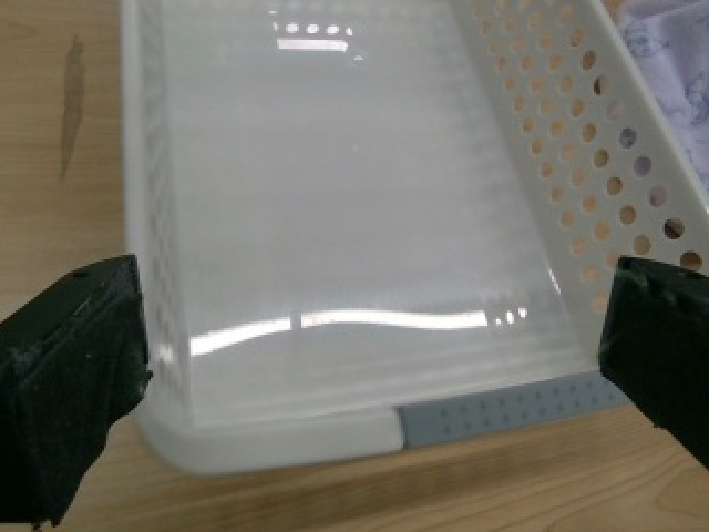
(1) Compute the norm of the vector from the basket near x=342, y=222 to the surface at x=523, y=504.
Solution: approximately 149 mm
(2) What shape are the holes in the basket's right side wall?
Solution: Round or oval
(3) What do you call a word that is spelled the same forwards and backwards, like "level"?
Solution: It is called a palindrome.
(4) Of the two, the basket near x=342, y=222 and the surface at x=134, y=151, which is closest to the camera?
Solution: the surface at x=134, y=151
(5) Depth reading at the surface at x=397, y=304?
Solution: approximately 230 mm
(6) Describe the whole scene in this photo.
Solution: An empty white plastic basket with a grey section on its near rim sits on a wooden surface. Two dark gripper fingers reach in from the left and right edges, and some pale purple patterned cloth is visible in the top right corner. Bright light reflects off the bottom of the basket.
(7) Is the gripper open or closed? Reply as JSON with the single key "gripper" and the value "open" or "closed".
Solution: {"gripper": "open"}
